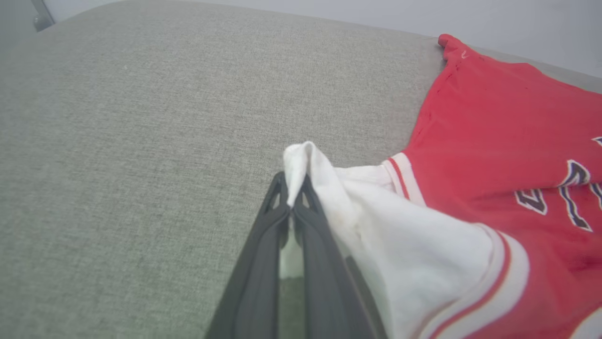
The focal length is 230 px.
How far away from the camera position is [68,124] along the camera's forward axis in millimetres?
157

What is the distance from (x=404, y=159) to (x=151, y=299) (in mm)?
166

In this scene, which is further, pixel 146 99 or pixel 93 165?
pixel 146 99

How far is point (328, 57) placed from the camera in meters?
0.248

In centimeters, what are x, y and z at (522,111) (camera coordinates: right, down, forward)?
(21.2, -4.8, 20.7)

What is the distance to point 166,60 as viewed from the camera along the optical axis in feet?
0.705

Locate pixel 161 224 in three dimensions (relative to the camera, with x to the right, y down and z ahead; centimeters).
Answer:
(-7.5, 3.4, 12.3)

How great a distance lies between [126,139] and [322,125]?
0.137 metres

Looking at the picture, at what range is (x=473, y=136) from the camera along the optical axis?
0.597 feet

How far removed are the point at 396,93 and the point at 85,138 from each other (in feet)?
0.817

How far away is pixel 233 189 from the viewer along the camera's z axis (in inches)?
5.44

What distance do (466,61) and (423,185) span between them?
7.90 inches

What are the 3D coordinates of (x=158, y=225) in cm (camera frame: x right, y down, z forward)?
(-7.6, 3.4, 12.3)

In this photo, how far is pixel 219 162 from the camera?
0.148 metres

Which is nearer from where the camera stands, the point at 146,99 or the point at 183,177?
the point at 183,177

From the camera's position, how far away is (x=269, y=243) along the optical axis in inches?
2.66

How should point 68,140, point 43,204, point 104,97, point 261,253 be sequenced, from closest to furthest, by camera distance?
point 261,253
point 43,204
point 68,140
point 104,97

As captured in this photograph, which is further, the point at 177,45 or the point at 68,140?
the point at 177,45

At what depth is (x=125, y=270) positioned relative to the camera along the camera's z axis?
0.110 meters

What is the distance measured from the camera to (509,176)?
0.517 ft

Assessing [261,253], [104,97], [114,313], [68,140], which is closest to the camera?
[261,253]

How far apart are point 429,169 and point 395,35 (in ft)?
0.843

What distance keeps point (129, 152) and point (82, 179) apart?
0.096 ft
